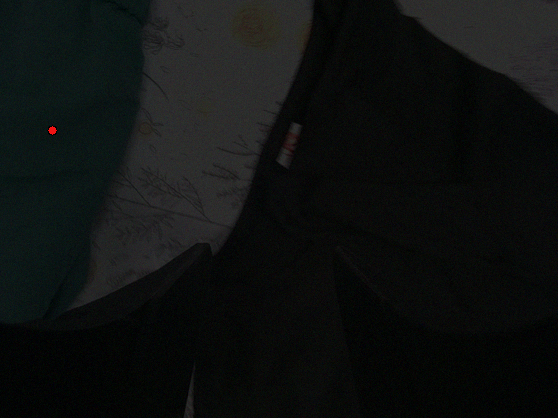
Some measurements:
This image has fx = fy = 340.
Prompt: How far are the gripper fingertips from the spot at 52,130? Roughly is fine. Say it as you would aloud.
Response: thirteen centimetres

